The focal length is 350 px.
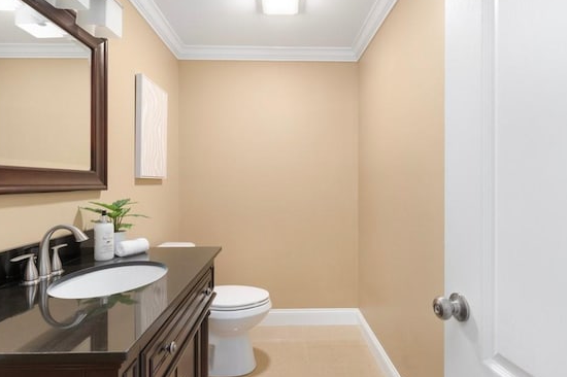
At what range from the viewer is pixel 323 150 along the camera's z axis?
2998 millimetres

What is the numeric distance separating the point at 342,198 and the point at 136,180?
1660 mm

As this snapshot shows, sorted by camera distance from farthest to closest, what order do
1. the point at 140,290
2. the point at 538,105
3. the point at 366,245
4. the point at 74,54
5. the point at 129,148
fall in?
1. the point at 366,245
2. the point at 129,148
3. the point at 74,54
4. the point at 140,290
5. the point at 538,105

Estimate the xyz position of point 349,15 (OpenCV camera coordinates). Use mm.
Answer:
(454, -1178, 2376)

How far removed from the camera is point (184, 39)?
9.10 ft

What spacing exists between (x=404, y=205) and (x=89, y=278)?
153 centimetres

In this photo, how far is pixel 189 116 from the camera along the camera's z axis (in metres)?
2.97

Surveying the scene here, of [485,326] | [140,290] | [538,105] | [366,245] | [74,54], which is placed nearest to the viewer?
[538,105]

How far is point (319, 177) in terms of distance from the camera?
3.00 meters

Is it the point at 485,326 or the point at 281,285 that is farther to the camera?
the point at 281,285

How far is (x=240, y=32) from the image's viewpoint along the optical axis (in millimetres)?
2637

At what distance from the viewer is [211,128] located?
2.97m

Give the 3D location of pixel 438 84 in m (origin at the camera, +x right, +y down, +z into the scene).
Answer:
(0.66, -0.44, 1.49)

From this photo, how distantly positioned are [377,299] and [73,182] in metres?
1.98

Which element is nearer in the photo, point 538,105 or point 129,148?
point 538,105

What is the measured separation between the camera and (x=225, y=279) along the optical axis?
298 centimetres

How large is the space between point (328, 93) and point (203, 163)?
4.03 feet

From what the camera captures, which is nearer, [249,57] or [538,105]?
[538,105]

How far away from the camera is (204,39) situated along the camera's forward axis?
9.10 ft

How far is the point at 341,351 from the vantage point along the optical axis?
253 centimetres

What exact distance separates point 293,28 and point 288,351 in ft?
7.75

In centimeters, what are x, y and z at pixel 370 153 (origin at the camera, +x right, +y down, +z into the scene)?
(66, -26, 262)

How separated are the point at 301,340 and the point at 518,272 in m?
2.38
